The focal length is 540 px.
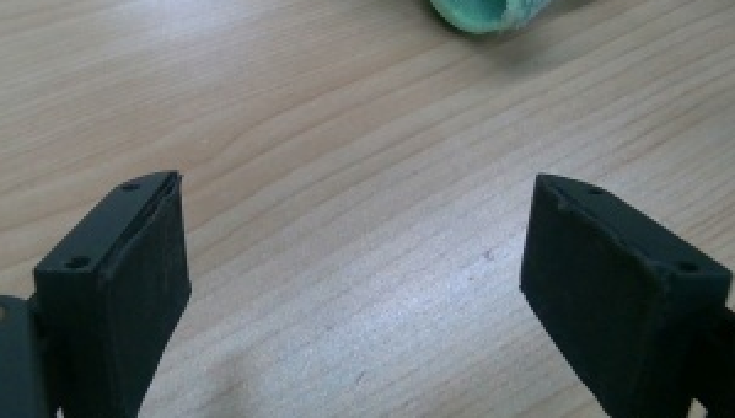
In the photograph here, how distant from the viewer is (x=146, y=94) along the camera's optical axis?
176 millimetres

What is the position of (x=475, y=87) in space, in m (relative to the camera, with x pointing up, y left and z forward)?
(0.042, -0.037, 0.189)

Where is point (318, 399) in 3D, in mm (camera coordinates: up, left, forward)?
(-45, 12, 126)

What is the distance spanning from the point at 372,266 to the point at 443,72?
0.08 meters

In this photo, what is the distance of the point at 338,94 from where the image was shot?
18.3cm

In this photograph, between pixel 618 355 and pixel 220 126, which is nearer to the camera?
pixel 618 355

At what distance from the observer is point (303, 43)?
19.6cm

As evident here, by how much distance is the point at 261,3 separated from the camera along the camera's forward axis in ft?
0.68

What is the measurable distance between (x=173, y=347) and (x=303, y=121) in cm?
8.2

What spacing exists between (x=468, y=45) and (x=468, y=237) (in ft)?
0.27

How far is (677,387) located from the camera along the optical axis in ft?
0.26

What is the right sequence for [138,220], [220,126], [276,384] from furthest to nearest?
[220,126], [276,384], [138,220]

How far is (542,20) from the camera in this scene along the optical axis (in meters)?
0.21

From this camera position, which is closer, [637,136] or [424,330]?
[424,330]

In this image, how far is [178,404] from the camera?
0.12m

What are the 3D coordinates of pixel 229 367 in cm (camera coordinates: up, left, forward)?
(-3.9, 3.4, 12.8)

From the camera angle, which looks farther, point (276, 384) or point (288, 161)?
point (288, 161)

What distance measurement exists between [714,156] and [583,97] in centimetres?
4.3

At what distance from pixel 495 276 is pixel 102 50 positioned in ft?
0.51

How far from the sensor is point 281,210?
0.508 feet

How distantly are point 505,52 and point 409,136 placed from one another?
0.184 feet

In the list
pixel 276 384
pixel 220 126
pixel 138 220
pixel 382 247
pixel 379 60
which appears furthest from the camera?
pixel 379 60

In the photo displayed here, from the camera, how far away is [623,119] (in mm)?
185
